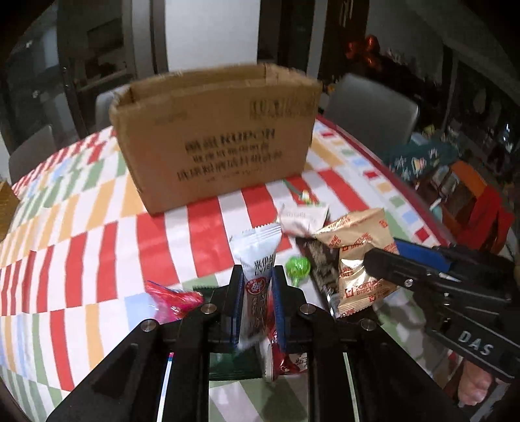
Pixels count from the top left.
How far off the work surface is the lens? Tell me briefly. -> The lens's height over the work surface is 193 mm.
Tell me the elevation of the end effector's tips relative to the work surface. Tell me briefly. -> To bring its tips level with the work surface, the hand must descend 69 mm.
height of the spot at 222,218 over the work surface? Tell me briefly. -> Relative to the work surface, the height of the spot at 222,218 is 0 mm.
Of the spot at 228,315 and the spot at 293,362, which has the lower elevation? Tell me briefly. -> Of the spot at 228,315 and the spot at 293,362, the spot at 293,362 is lower.
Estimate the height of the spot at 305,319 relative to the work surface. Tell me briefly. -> Measured up from the work surface, the spot at 305,319 is at 111 mm.
